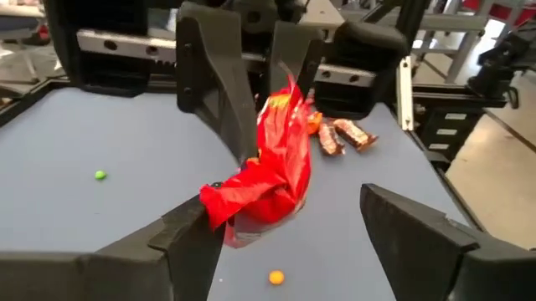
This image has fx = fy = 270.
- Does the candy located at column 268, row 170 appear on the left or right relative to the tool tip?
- Should be left.
